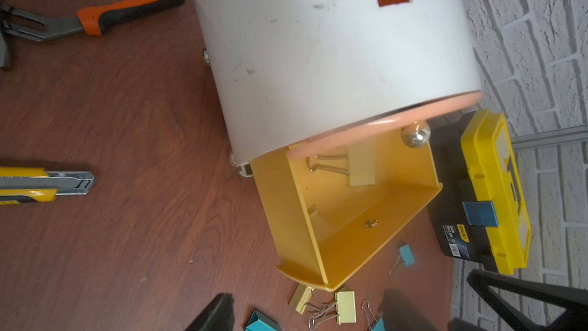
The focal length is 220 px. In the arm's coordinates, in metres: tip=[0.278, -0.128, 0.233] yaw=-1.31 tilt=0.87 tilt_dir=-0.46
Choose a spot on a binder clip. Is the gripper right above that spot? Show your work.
Binder clip: at (263, 329)
Going straight down, the gripper lands at: (198, 238)
Gap right in the image ≈ 0.085 m
Gap up in the image ≈ -0.118 m
Image right, in the arm's axes = (cos(yaw), sin(yaw)) = (cos(-1.31), sin(-1.31)) = (0.258, -0.966)
Image up, in the arm's axes = (-sin(yaw), cos(yaw)) = (0.966, 0.258)
Move = gap right × image right + gap up × image up = 0.085 × (0.258, -0.966) + (-0.118) × (0.966, 0.258) = (-0.092, -0.113) m
Target = tip + move = (0.278, -0.128) + (-0.092, -0.113) = (0.186, -0.241) m
Length of the move = √((-0.092)² + (-0.113)²) = 0.146 m
Lined up (within 0.02 m)? 0.146 ≥ 0.02, so no
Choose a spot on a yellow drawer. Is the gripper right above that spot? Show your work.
Yellow drawer: at (318, 211)
Going straight down, the gripper lands at: (198, 238)
Gap right in the image ≈ 0.104 m
Gap up in the image ≈ 0.029 m
Image right, in the arm's axes = (cos(yaw), sin(yaw)) = (cos(-1.31), sin(-1.31)) = (0.258, -0.966)
Image up, in the arm's axes = (-sin(yaw), cos(yaw)) = (0.966, 0.258)
Move = gap right × image right + gap up × image up = 0.104 × (0.258, -0.966) + 0.029 × (0.966, 0.258) = (0.055, -0.093) m
Target = tip + move = (0.278, -0.128) + (0.055, -0.093) = (0.333, -0.221) m
Length of the move = √(0.055² + (-0.093)²) = 0.108 m
Lined up (within 0.02 m)? 0.108 ≥ 0.02, so no
